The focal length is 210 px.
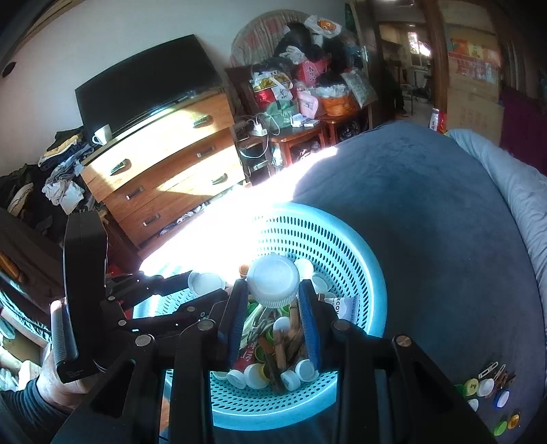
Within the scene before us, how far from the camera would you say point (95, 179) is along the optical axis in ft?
2.309

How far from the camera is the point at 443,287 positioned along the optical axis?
29.7 cm

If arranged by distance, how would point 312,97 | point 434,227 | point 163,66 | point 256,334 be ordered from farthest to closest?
point 312,97
point 163,66
point 434,227
point 256,334

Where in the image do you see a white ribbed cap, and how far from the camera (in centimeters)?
(273, 280), 12.7 centimeters

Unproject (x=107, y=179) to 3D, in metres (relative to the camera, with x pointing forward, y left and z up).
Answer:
(0.752, 0.787, 0.254)

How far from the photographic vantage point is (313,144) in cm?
138.8

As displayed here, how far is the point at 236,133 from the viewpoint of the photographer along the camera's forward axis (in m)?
1.242

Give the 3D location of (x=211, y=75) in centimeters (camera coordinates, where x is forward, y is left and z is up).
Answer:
(101.6, 38.7, 99.5)

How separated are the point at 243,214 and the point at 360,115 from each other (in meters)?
1.791

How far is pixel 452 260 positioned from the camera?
328 millimetres

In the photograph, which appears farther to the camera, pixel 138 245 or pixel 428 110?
pixel 428 110

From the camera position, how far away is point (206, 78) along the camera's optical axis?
1.003 m

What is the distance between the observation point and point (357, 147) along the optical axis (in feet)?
2.395

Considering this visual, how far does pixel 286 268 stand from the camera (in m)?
0.131

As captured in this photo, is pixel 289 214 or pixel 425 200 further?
pixel 425 200

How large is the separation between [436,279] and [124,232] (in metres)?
1.407

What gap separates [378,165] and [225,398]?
729mm

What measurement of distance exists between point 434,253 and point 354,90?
1.631 metres
